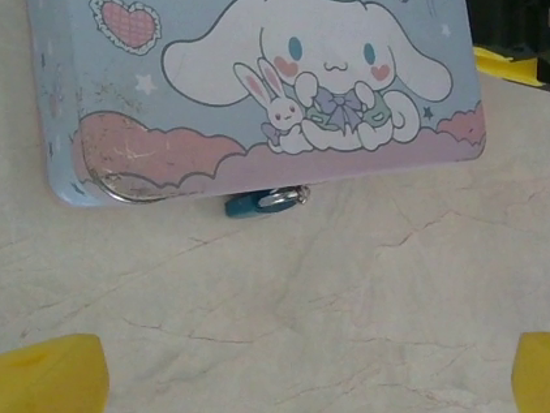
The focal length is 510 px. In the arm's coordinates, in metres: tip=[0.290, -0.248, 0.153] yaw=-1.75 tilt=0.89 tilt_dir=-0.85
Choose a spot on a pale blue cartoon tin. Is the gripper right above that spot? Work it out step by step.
Pale blue cartoon tin: at (248, 16)
Going straight down, the gripper lands at: (98, 316)
Offset right in the image ≈ 0.018 m
Offset up in the image ≈ 0.097 m
Image right, in the arm's axes = (cos(yaw), sin(yaw)) = (cos(-1.75), sin(-1.75)) = (-0.178, -0.984)
Image up, in the arm's axes = (-sin(yaw), cos(yaw)) = (0.984, -0.178)
Move = offset right · image right + offset up · image up = 0.018 · (-0.178, -0.984) + 0.097 · (0.984, -0.178) = (0.092, -0.035) m
New position = tip + move = (0.290, -0.248) + (0.092, -0.035) = (0.382, -0.283) m
Distance to move = √(0.092² + (-0.035)²) = 0.098 m
Lined up (within 0.02 m)? 0.098 ≥ 0.02, so no
